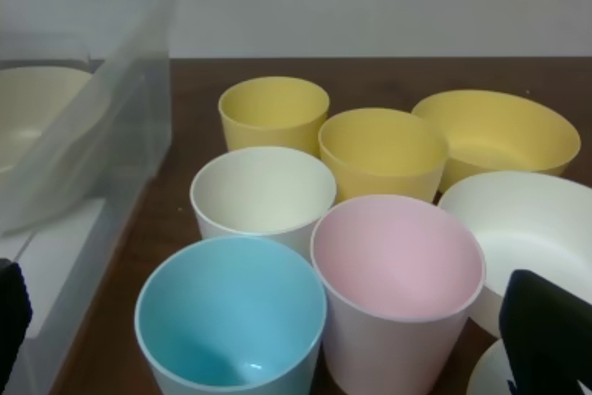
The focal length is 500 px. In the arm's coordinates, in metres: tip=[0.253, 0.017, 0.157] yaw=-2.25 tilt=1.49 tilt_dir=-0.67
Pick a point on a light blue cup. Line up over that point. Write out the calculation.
Light blue cup: at (233, 296)
Spot straight below the gripper: below the image
Gap right in the image ≈ -0.021 m
Gap up in the image ≈ 0.106 m
Image right, in the arm's axes = (cos(yaw), sin(yaw)) = (cos(-2.25), sin(-2.25)) = (-0.628, -0.778)
Image up, in the arm's axes = (-sin(yaw), cos(yaw)) = (0.778, -0.628)
Move = gap right · image right + gap up · image up = -0.021 · (-0.628, -0.778) + 0.106 · (0.778, -0.628) = (0.096, -0.050) m
Goal = tip + move = (0.253, 0.017) + (0.096, -0.050) = (0.349, -0.033) m
Length of the move = √(0.096² + (-0.050)²) = 0.108 m
Lined up before the move (within 0.02 m)? 0.108 ≥ 0.02, so no
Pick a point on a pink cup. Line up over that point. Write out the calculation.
Pink cup: at (400, 265)
Spot straight below the gripper: below the image
Gap right in the image ≈ 0.065 m
Gap up in the image ≈ 0.127 m
Image right, in the arm's axes = (cos(yaw), sin(yaw)) = (cos(-2.25), sin(-2.25)) = (-0.628, -0.778)
Image up, in the arm's axes = (-sin(yaw), cos(yaw)) = (0.778, -0.628)
Move = gap right · image right + gap up · image up = 0.065 · (-0.628, -0.778) + 0.127 · (0.778, -0.628) = (0.058, -0.130) m
Goal = tip + move = (0.253, 0.017) + (0.058, -0.130) = (0.311, -0.113) m
Length of the move = √(0.058² + (-0.130)²) = 0.142 m
Lined up before the move (within 0.02 m)? 0.142 ≥ 0.02, so no
